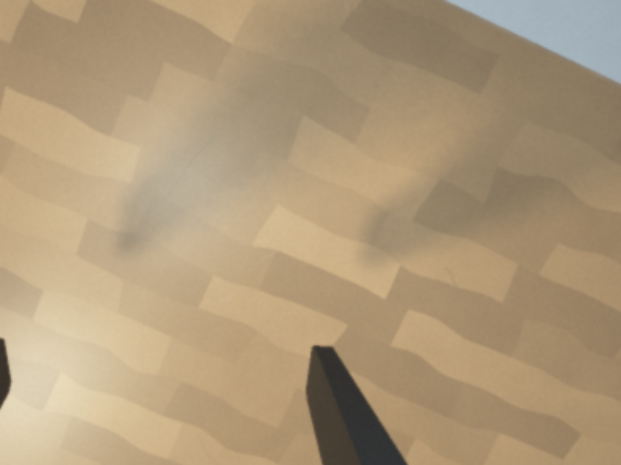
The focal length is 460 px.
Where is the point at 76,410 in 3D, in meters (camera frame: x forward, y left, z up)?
(0.140, 0.079, -0.060)

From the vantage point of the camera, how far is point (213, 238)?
5.51 inches

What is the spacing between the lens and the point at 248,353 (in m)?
0.148

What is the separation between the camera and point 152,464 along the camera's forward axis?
5.82 inches

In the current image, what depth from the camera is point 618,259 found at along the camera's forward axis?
6.55 inches

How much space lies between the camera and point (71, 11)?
0.121 metres

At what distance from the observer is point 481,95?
149mm

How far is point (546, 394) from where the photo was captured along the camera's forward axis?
0.170 m

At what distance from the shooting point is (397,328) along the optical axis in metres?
0.156

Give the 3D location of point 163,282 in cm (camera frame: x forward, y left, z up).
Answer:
(13.9, 4.8, -1.6)

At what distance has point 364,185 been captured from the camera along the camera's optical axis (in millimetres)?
147

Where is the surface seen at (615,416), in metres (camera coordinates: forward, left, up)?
(0.176, -0.096, -0.061)
